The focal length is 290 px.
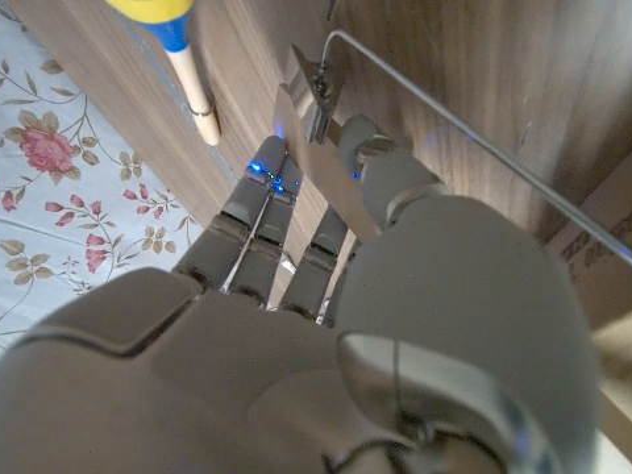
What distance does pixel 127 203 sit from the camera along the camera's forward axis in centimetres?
49.1

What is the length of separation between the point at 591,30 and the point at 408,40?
0.192 ft

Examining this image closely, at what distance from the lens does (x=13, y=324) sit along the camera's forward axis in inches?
15.97

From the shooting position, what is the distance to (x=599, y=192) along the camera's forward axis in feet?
0.405

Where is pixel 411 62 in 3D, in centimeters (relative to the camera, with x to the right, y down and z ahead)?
(4.1, -7.0, 13.2)

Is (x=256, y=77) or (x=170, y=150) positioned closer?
(x=256, y=77)

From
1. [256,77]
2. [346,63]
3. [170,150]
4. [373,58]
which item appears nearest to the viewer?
[373,58]

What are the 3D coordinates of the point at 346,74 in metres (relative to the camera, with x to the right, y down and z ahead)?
(0.016, -0.077, 0.155)

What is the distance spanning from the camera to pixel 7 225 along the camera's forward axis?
0.387 metres

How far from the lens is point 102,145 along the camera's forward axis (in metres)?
0.451

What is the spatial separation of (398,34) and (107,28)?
26.8 centimetres

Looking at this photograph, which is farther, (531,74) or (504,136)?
(504,136)

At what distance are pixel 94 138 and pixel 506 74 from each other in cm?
53.4

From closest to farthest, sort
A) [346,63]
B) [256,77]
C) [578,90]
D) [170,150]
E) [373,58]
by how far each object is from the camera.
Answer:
1. [578,90]
2. [373,58]
3. [346,63]
4. [256,77]
5. [170,150]

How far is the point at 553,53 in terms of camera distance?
0.104 metres

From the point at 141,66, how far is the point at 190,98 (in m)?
0.094

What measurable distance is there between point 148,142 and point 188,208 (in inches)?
6.22

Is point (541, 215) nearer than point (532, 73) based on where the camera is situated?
No

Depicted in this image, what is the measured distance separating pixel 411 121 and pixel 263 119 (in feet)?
0.375

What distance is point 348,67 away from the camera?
0.498ft

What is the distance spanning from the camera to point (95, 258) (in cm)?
46.9

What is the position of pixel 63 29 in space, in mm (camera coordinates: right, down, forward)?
(-267, -202, 306)

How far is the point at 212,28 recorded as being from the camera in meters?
0.185
